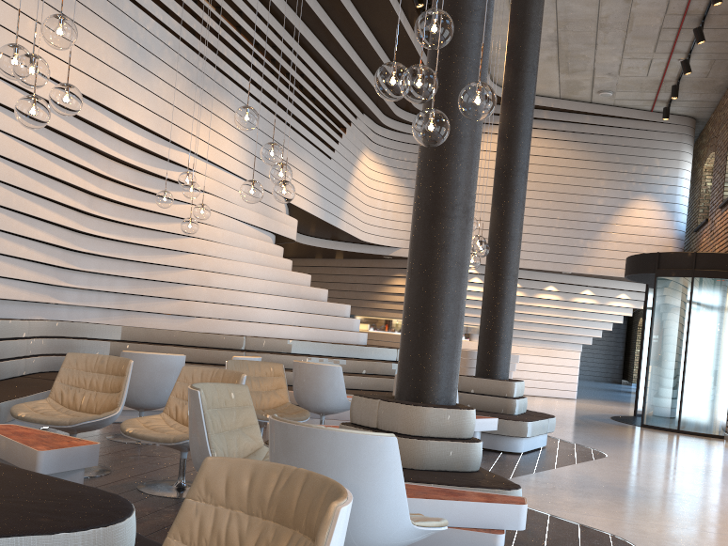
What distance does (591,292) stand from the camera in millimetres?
18124

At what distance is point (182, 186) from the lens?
306 inches

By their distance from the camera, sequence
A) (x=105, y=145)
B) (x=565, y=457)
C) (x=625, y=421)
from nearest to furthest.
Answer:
1. (x=105, y=145)
2. (x=565, y=457)
3. (x=625, y=421)

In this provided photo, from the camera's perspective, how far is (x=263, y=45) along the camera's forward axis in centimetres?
1111

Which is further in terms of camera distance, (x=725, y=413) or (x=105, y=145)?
(x=725, y=413)

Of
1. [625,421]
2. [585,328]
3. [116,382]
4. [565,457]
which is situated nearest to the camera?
[116,382]

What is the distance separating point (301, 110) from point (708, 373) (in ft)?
23.9

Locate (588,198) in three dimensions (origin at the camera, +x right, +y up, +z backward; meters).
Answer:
(4.62, 1.52, -17.22)

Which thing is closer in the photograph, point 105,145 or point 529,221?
point 105,145

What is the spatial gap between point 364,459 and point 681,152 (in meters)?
16.1

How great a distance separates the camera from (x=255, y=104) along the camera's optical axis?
1083 centimetres

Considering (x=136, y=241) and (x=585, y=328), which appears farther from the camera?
(x=585, y=328)

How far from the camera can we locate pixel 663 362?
12798mm

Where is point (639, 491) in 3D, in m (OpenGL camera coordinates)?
(2.25, -1.79, -6.67)

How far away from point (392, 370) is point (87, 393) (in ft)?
17.8

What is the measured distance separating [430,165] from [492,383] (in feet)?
14.7

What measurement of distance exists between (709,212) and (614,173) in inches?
83.1

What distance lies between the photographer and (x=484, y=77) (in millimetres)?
5059

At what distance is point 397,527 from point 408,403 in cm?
181

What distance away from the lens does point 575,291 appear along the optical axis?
18.1 m

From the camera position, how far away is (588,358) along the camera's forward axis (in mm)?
33215

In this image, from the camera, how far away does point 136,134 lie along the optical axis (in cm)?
817

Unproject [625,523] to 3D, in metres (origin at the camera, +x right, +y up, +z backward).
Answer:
(1.71, -1.65, -5.34)
